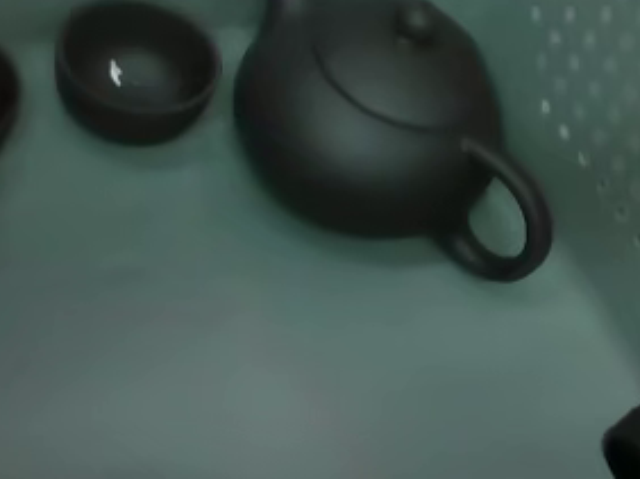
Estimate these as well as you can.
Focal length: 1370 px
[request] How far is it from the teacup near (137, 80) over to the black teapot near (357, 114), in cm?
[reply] 6.7 centimeters
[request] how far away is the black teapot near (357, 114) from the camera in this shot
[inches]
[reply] 15.1 inches
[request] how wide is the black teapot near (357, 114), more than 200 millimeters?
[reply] no
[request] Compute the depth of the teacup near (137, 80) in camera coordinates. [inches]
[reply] 15.8 inches
